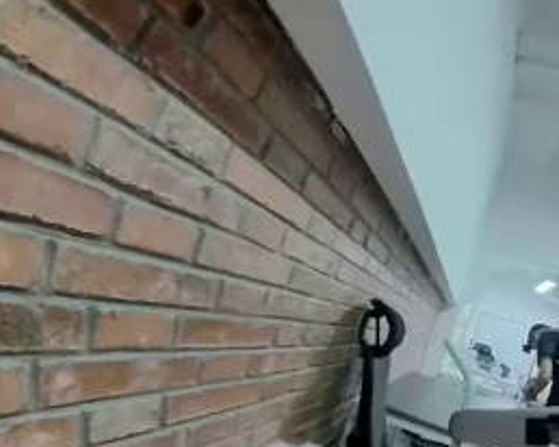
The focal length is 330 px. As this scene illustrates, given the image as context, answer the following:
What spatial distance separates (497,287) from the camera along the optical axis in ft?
11.514

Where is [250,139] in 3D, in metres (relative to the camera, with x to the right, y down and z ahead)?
(-0.044, -0.120, 0.523)

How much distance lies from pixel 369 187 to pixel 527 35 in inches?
60.96

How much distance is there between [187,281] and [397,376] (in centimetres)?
169.7

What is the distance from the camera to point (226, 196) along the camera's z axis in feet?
1.670

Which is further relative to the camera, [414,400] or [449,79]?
[414,400]

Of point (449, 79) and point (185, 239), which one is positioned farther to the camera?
point (449, 79)

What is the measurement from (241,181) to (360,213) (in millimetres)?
435

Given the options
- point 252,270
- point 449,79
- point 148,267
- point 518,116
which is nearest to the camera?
point 148,267

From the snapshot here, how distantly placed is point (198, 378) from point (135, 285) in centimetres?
19.2

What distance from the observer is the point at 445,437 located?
3.247ft

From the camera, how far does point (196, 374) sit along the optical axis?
501 millimetres

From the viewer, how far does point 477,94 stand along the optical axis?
3.455ft

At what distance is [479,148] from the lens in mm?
1397

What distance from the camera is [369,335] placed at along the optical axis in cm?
99.3

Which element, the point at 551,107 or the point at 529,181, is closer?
the point at 551,107

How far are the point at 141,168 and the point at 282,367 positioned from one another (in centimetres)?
49.5

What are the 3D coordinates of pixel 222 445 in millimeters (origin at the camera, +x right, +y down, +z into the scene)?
(-139, 392, 554)

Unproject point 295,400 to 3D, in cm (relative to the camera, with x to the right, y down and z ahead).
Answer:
(1.4, 43.0, 76.2)

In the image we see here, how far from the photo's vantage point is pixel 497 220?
2.754m

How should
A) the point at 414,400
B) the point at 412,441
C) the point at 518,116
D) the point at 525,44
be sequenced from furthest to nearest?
the point at 518,116 → the point at 525,44 → the point at 414,400 → the point at 412,441

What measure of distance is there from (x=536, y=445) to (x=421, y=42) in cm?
63.0

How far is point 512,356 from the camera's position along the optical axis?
3261mm
